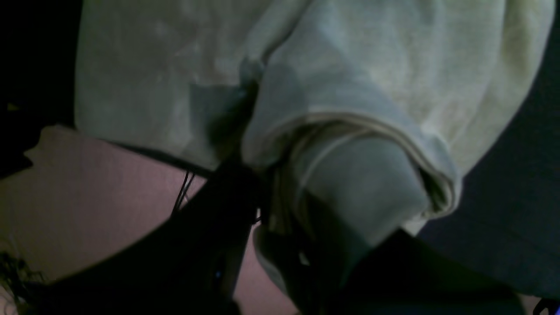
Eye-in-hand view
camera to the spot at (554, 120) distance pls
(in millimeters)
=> 161 mm, roughly.
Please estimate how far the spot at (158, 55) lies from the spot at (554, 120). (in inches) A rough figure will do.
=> Roughly 11 in in a straight line.
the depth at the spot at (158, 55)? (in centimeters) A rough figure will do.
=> I'd estimate 15 cm.
